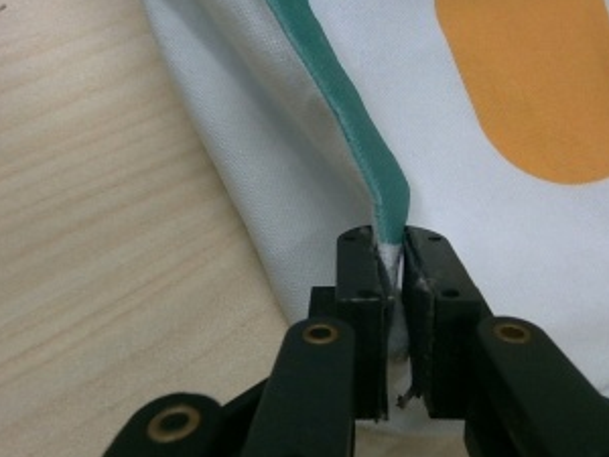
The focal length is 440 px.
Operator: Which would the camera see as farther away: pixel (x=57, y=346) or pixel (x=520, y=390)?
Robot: Pixel (x=57, y=346).
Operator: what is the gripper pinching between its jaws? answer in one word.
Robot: cloth
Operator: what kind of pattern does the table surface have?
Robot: it has a light wood grain pattern with soft streaks.
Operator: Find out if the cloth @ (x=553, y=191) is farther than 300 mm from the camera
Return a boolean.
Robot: False
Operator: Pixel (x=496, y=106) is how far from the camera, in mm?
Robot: ~181 mm.
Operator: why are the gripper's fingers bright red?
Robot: they aren't red, the gripper's fingers are black.
